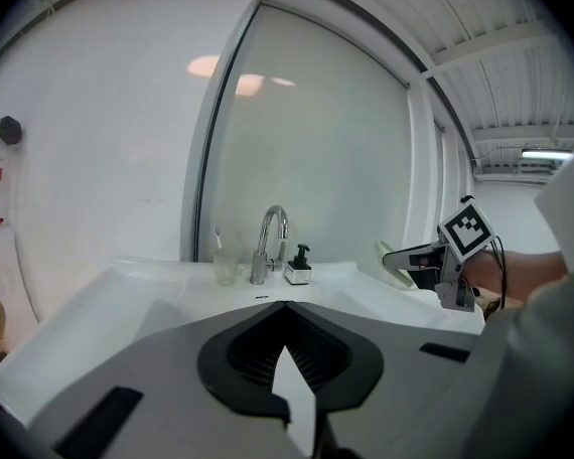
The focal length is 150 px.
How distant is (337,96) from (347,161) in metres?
0.438

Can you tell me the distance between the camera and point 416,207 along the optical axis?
1103mm

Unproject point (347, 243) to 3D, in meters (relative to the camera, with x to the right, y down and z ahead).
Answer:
(0.369, 0.084, 0.887)

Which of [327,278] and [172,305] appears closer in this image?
[172,305]

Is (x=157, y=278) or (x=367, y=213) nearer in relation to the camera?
(x=157, y=278)

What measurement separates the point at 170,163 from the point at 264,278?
1.581ft

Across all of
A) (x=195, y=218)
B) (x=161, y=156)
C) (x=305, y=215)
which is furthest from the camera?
(x=305, y=215)

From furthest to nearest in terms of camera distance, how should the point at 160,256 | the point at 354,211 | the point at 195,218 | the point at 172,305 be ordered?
1. the point at 354,211
2. the point at 195,218
3. the point at 160,256
4. the point at 172,305

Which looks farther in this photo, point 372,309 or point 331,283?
point 331,283

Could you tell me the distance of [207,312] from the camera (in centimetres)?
37.3

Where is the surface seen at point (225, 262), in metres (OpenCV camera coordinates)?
(-0.180, 0.097, 0.420)

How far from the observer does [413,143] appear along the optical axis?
1.080m

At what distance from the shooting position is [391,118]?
93.5 cm

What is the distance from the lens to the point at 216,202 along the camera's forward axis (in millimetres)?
590

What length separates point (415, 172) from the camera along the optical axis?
3.596 feet

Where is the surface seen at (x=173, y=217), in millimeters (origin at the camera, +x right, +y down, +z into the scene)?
(-356, -34, 409)

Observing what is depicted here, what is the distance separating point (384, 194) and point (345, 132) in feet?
1.695

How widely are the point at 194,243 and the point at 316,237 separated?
58.6 centimetres

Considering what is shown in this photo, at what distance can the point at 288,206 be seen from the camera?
712 millimetres

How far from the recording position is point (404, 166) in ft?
3.471

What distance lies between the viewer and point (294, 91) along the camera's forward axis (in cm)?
63.2

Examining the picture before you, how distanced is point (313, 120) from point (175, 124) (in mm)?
654

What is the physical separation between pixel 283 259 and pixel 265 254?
0.074 meters
